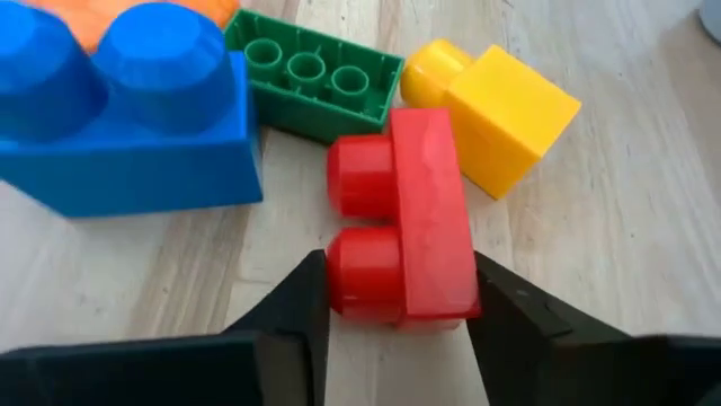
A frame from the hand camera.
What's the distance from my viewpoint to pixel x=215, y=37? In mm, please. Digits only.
83
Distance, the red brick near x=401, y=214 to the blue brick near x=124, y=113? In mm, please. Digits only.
74
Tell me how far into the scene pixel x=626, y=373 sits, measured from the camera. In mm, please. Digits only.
47
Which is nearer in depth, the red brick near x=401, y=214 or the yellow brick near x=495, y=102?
red brick
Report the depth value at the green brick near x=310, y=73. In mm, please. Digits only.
129
